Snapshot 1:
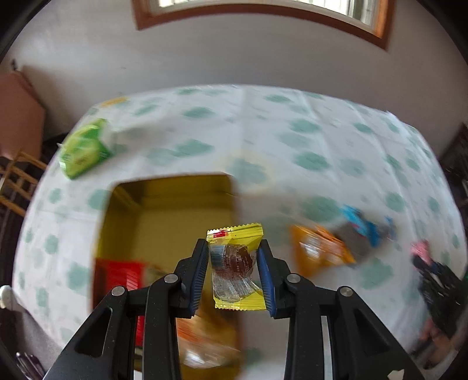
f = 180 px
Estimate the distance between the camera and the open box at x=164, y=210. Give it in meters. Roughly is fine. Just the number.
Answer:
0.25
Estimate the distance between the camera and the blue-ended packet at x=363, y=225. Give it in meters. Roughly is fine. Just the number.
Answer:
0.19
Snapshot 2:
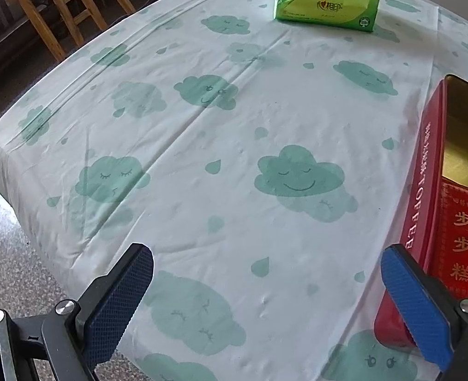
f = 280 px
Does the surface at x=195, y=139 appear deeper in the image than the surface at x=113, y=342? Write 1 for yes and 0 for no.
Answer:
1
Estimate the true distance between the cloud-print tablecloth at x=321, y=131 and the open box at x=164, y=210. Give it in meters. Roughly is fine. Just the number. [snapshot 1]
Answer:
0.33
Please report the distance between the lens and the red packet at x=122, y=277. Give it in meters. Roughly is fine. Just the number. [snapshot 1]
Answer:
0.17
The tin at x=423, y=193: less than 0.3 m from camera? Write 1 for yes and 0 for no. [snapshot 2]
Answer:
1
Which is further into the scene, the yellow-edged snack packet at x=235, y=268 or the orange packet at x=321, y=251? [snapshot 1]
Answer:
orange packet
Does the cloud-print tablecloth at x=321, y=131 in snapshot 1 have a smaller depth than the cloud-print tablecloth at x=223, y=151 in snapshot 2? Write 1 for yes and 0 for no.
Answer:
0
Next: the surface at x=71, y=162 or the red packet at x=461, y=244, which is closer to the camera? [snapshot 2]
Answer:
red packet at x=461, y=244
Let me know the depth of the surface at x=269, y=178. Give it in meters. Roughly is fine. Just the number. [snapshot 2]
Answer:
0.21
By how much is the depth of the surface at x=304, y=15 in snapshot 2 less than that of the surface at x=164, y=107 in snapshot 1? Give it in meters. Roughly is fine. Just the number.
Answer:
0.09
